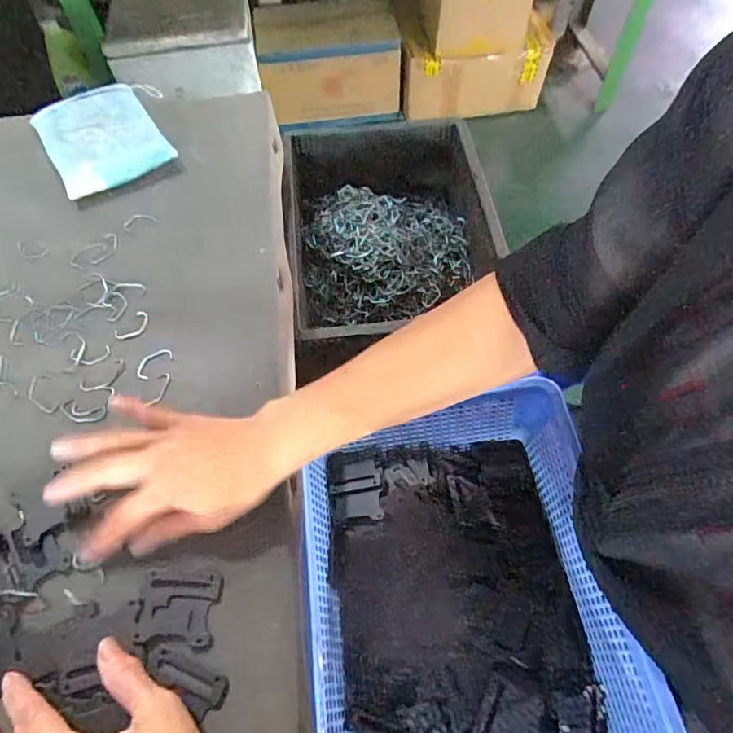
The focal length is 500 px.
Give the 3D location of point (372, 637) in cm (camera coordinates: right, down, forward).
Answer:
(0.5, 22.0, 40.3)

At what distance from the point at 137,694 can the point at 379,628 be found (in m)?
0.188

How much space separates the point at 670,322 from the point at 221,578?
30.8cm

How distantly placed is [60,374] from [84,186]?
22.1cm

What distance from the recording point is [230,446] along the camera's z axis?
1.091 ft

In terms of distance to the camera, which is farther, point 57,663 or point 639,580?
point 57,663

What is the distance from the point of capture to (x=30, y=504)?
0.361 metres

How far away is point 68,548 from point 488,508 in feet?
1.094

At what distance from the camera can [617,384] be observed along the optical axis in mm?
273

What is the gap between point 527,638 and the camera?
39.5cm

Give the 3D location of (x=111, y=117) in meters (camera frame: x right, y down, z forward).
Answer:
(-0.287, -0.281, 0.560)

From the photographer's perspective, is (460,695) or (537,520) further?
(537,520)

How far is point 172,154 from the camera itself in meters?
0.547

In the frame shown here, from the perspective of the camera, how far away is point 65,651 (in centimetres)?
31.2

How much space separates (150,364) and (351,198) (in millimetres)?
357

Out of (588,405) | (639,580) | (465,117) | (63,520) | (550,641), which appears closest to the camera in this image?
(639,580)

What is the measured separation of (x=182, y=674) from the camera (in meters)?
0.306

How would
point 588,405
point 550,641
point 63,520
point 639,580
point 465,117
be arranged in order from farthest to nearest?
point 465,117, point 550,641, point 63,520, point 588,405, point 639,580

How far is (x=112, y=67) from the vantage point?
4.487 feet

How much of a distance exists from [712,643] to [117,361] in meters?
0.437

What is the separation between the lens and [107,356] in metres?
0.429

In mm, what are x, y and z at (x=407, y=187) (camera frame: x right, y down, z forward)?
(64, -280, 777)

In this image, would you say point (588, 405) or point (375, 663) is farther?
point (375, 663)
